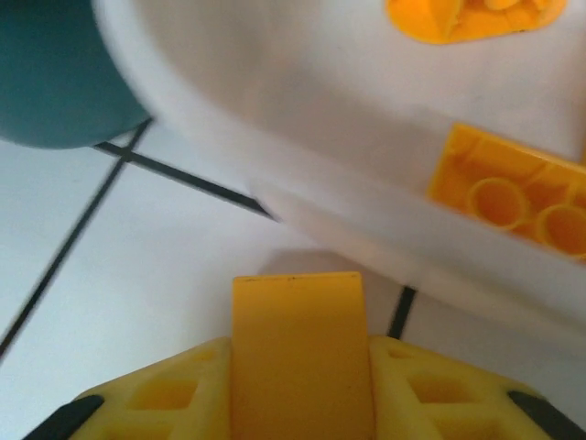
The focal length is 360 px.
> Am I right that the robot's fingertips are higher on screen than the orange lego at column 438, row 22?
no
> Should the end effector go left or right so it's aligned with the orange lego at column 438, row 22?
right
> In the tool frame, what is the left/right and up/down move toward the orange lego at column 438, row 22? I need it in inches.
1.8in to the right and 3.1in up
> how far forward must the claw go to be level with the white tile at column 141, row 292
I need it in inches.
around 0.7in
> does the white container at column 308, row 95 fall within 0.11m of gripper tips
yes
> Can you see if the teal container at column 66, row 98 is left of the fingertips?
yes
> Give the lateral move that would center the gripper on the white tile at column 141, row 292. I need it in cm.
4.6cm to the left
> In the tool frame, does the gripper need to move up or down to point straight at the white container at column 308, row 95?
up
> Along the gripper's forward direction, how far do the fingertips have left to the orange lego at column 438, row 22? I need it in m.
around 0.070m
